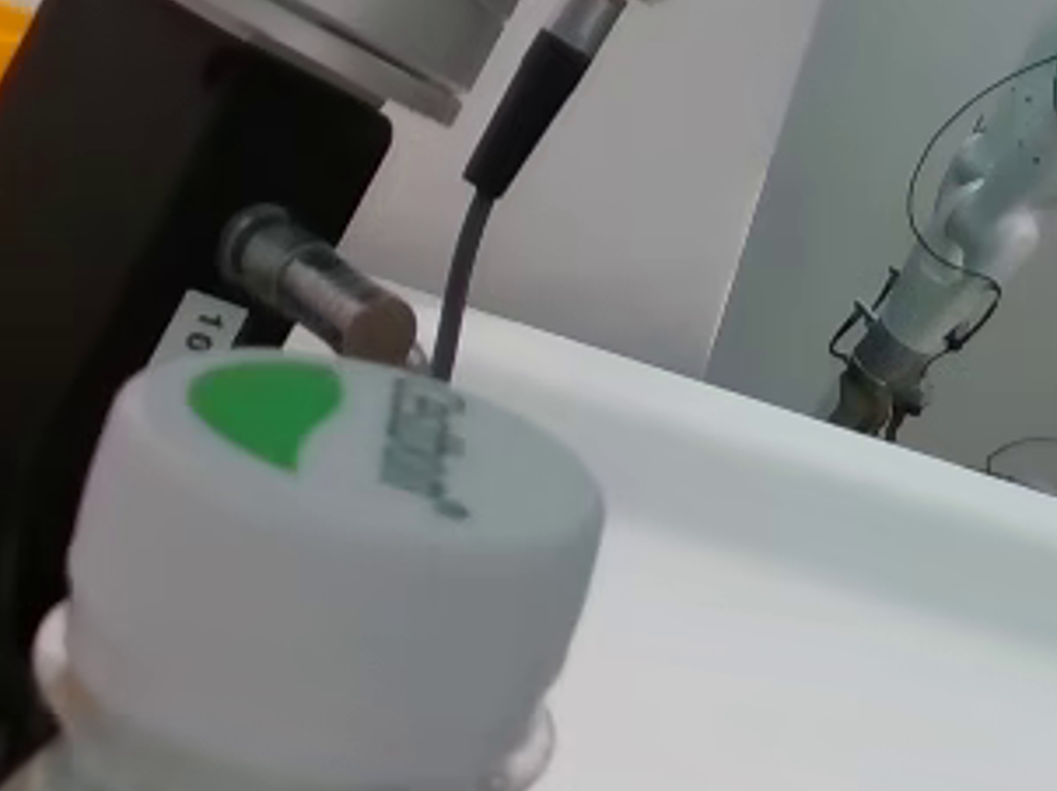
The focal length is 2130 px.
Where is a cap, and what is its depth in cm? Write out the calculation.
Location: (334, 558)
Edge pixels: (81, 505), (567, 638)
Span in the image = √((567 − 81)² + (638 − 505)²) = 504 px
True span ≈ 3.1 cm
Distance from the camera = focal length × true span ÷ span in the image = 2130 × 3.1 ÷ 504 = 13.1 cm
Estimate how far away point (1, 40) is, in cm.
48.7
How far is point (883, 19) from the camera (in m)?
2.624
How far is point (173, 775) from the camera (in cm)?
13.1
